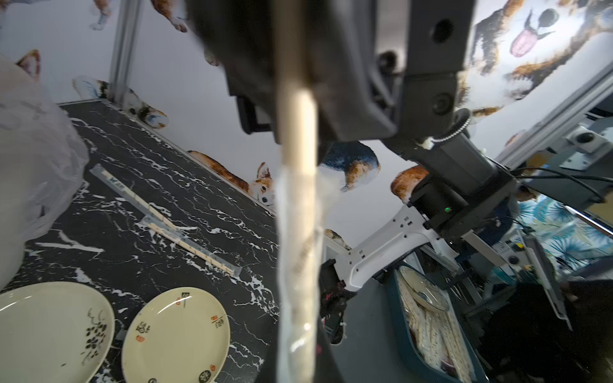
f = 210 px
what's the in-plane offset to the yellow plate at (x=177, y=338) from the tool tip's line
Options: 194 millimetres to the left / 267 millimetres up | 194 millimetres to the right / 267 millimetres down | 194 millimetres to the left / 267 millimetres down | 194 millimetres to the right / 267 millimetres up
Answer: 194 millimetres to the left / 267 millimetres down
what's the forward distance to the yellow plate at (x=177, y=338) from the fingertips along the approach axis
Options: 42 millimetres | 76 millimetres | 140 millimetres | 23 millimetres
Answer: 140 millimetres
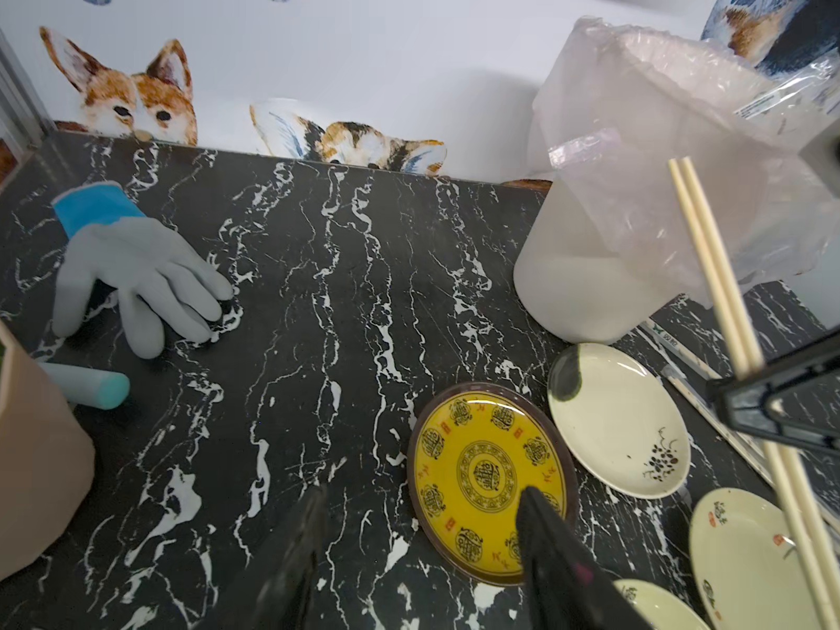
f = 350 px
what's the forward distance to the grey glove from the fingertips along the approach axis
Options: 84 millimetres | 122 millimetres | 177 millimetres | 257 millimetres
Answer: 257 millimetres
